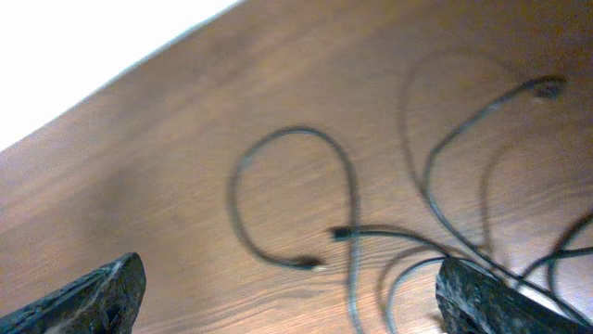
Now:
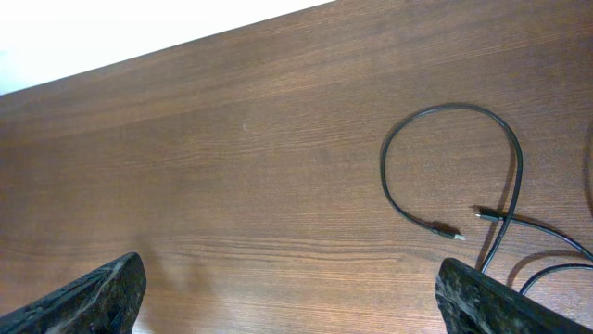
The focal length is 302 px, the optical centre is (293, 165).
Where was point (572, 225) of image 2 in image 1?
[413, 221]
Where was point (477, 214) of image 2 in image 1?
[332, 236]
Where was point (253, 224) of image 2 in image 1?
hidden
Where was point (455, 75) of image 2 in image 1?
[274, 102]
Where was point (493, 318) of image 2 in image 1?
on the gripper
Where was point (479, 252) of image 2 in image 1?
[346, 275]
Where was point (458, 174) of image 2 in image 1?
[304, 201]
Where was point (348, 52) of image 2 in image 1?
[174, 106]
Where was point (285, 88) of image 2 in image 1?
[126, 161]
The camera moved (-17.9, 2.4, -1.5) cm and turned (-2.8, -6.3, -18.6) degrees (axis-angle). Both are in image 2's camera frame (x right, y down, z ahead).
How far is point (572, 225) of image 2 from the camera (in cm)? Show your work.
Match in image 1: (413, 221)
Lens distortion: small
Without the rotation = (413, 221) rotated by (2.8, 6.3, 18.6) degrees = (428, 250)
Shift in x = 428 - 572 = -144 px
Pixels from centre = 428 - 293 = 135 px
Depth = (focal length × move right - pixels from centre × move ahead) / shift = (302 × (-17.9) - 135 × (-1.5)) / (-144) = (-5405.8 - (-202.5)) / (-144) = -5203.3 / (-144) = 36.1 cm
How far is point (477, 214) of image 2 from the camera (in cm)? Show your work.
Match in image 1: (332, 236)
Lens distortion: small
Without the rotation = (332, 236) rotated by (2.8, 6.3, 18.6) degrees = (342, 236)
Shift in x = 342 - 477 = -135 px
Pixels from centre = 342 - 293 = 49 px
Depth = (focal length × move right - pixels from centre × move ahead) / shift = (302 × (-17.9) - 49 × (-1.5)) / (-135) = (-5405.8 - (-73.5)) / (-135) = -5332.3 / (-135) = 39.5 cm
